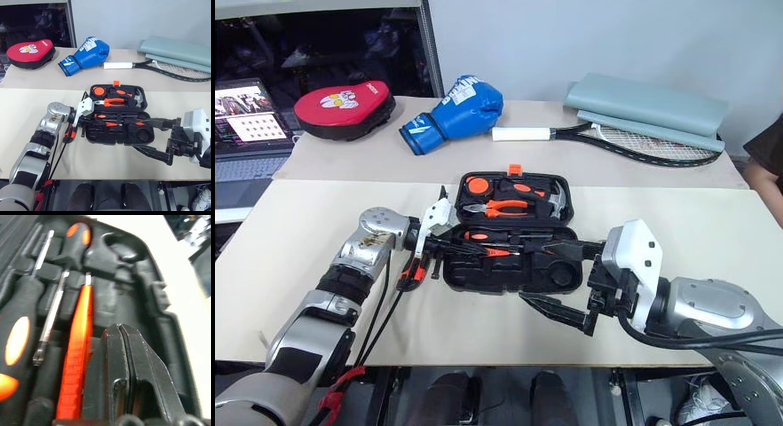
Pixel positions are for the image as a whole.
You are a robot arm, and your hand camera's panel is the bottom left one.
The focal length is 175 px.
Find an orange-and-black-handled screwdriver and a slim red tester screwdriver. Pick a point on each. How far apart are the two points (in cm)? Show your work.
Orange-and-black-handled screwdriver: pixel (4, 346), depth ≈ 8.6 cm
Slim red tester screwdriver: pixel (76, 346), depth ≈ 10.1 cm
Offset across the image ≈ 3.4 cm
Depth offset = 10.1 - 8.6 = 1.5 cm
Straight-line distance = √(offset across the image² + depth offset²) = √(3.4² + 1.5²) = 3.7 cm
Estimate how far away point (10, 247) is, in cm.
13.2
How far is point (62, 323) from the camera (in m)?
0.120
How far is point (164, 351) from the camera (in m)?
0.128
